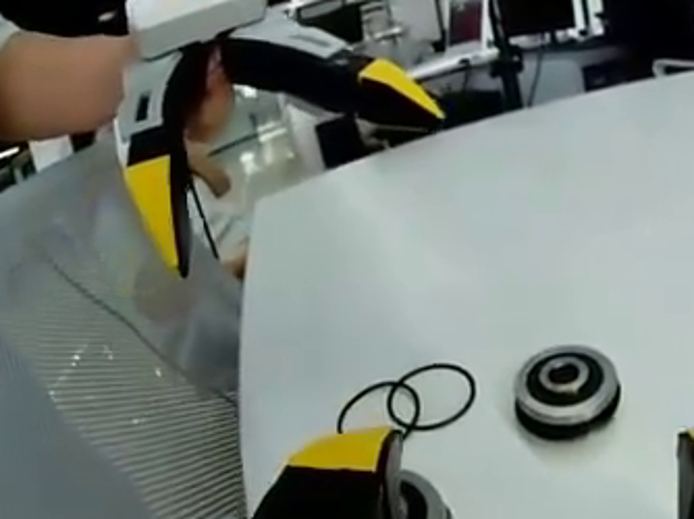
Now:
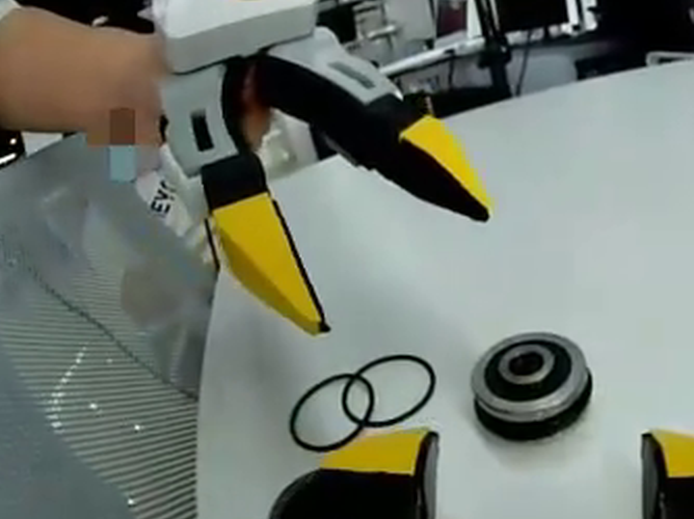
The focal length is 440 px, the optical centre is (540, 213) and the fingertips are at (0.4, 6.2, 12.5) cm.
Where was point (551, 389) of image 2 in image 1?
[586, 396]
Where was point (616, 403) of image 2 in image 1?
[640, 409]
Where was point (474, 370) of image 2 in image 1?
[516, 379]
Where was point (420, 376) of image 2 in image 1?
[462, 384]
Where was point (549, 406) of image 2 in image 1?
[583, 412]
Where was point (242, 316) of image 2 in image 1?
[275, 324]
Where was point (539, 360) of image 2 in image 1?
[575, 371]
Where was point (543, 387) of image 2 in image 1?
[578, 394]
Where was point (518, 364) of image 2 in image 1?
[556, 374]
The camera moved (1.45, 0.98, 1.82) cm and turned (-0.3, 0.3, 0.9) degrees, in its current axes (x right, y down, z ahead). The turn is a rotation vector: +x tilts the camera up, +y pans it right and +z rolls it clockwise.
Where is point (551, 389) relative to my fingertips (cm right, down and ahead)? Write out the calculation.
Match in image 1: (586, 396)
Lens distortion: too large to triangulate
Estimated depth ≈ 13.9 cm
Right of the camera ≈ 0.4 cm
Down from the camera ≈ 5.9 cm
Offset = (right, down, depth) - fingertips = (0.4, 5.9, 13.9) - (0.4, 6.2, 12.5) = (0.0, -0.3, 1.4) cm
Between the fingers? maybe
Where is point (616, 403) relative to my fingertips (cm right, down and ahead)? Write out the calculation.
Match in image 1: (640, 409)
Lens distortion: too large to triangulate
Estimated depth ≈ 15.1 cm
Right of the camera ≈ 2.8 cm
Down from the camera ≈ 7.0 cm
Offset = (right, down, depth) - fingertips = (2.8, 7.0, 15.1) - (0.4, 6.2, 12.5) = (2.4, 0.8, 2.6) cm
Between the fingers? no
